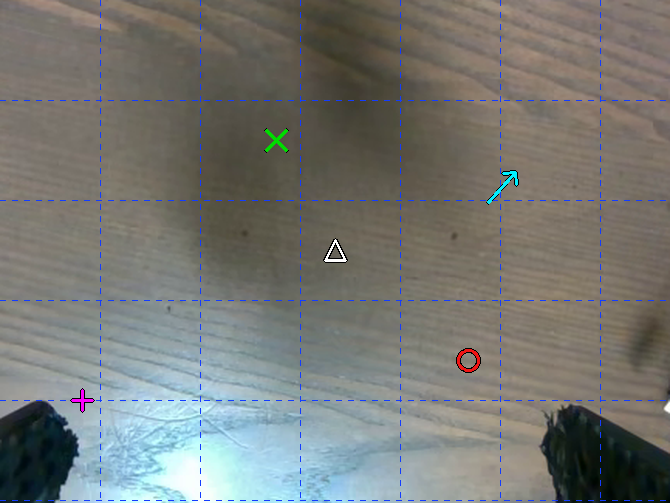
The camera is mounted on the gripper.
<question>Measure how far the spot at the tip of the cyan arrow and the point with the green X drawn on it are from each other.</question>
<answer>13.3 centimetres.</answer>
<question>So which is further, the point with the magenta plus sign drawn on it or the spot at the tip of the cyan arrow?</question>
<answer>The spot at the tip of the cyan arrow.</answer>
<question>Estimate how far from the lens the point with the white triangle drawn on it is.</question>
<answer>26.5 centimetres.</answer>
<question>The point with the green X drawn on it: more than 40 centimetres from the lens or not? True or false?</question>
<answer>False.</answer>
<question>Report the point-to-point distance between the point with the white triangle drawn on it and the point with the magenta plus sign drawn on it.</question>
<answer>14.8 centimetres.</answer>
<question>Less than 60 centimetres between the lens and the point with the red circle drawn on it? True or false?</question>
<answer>True.</answer>
